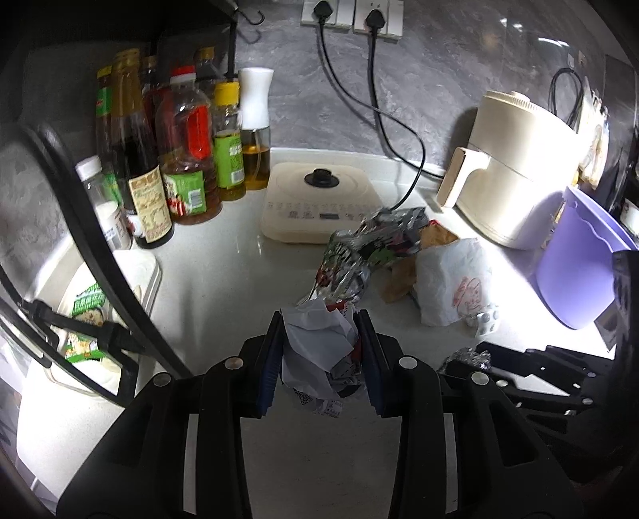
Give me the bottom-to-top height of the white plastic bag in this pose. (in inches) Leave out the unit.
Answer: 2.7
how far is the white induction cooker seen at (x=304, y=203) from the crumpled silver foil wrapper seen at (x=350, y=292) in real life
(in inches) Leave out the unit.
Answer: 6.3
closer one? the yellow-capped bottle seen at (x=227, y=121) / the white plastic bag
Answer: white plastic bag
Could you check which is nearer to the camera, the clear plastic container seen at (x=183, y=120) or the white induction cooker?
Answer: clear plastic container
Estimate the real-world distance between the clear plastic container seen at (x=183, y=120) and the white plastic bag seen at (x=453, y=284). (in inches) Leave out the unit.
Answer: 13.8
